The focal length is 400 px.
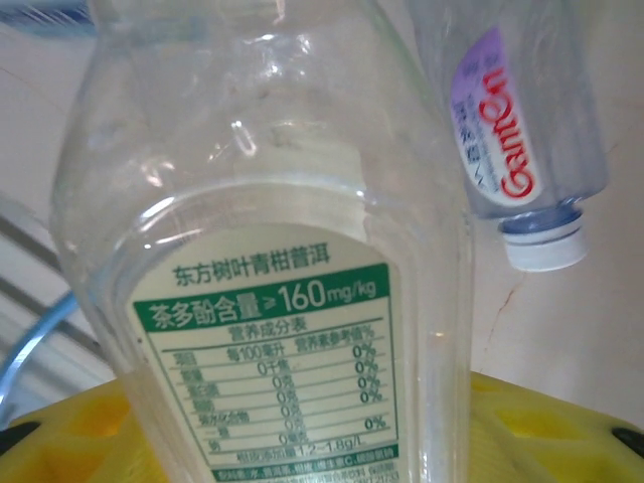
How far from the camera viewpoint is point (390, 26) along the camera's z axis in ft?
0.604

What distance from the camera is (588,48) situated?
18.3 cm

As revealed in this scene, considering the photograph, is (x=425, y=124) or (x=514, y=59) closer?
(x=514, y=59)

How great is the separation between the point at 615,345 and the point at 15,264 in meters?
0.327

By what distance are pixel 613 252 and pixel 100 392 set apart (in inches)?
9.20

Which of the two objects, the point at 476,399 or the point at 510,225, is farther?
the point at 510,225

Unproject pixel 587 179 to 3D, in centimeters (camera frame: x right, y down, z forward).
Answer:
(10.2, -2.4, 14.9)

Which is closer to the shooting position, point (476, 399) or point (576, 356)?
point (476, 399)

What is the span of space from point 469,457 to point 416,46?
17.7 centimetres

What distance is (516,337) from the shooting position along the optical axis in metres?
0.213

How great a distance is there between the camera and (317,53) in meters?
0.191

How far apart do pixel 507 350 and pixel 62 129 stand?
25.8cm

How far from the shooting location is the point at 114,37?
18.7cm

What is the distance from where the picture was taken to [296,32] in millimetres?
189

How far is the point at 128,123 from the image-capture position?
193 millimetres

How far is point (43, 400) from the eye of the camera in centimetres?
22.6

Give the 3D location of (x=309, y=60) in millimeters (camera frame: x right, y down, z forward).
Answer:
(-5, -88, 192)

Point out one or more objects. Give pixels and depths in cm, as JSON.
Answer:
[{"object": "green-and-white printed label", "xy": [272, 252], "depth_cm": 5.5}]
